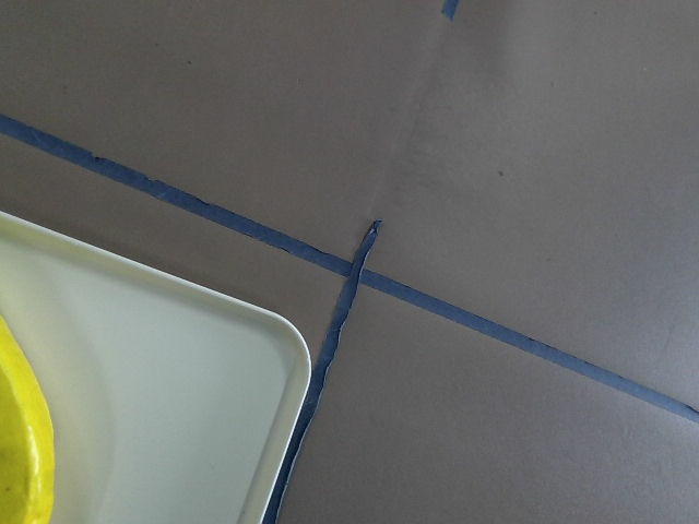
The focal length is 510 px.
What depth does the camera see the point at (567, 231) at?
Roughly 0.383 m.
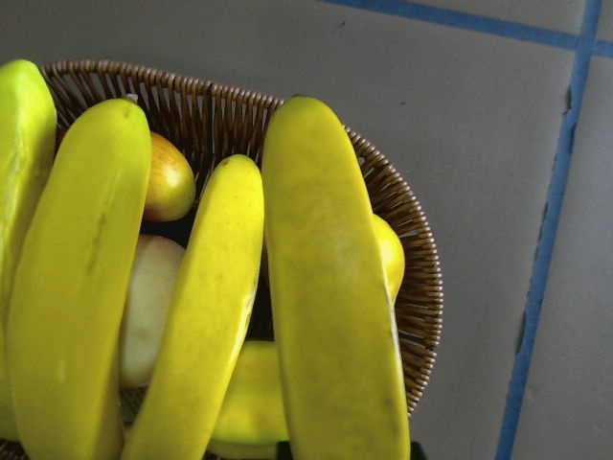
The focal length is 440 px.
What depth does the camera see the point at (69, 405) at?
Roughly 0.176 m.
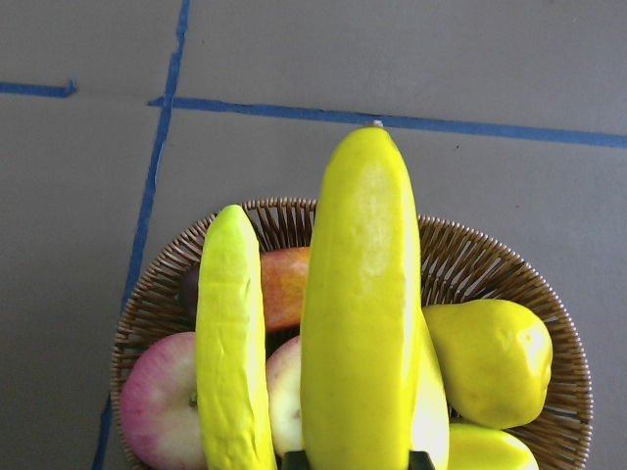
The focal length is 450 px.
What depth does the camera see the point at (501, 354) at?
Roughly 0.257 m.
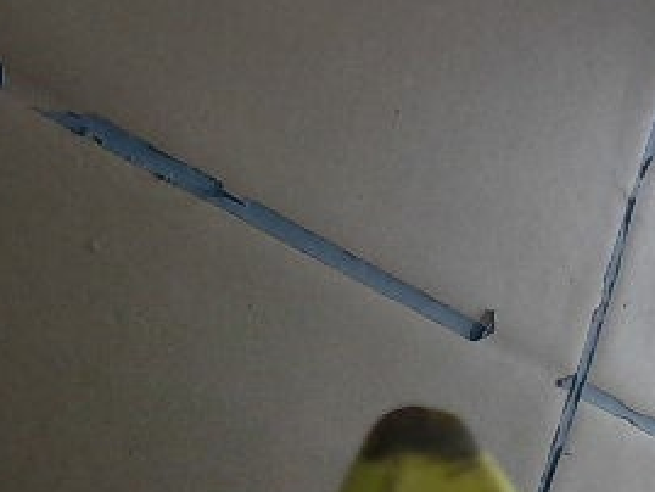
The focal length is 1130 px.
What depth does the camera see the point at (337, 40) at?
Roughly 0.504 m.
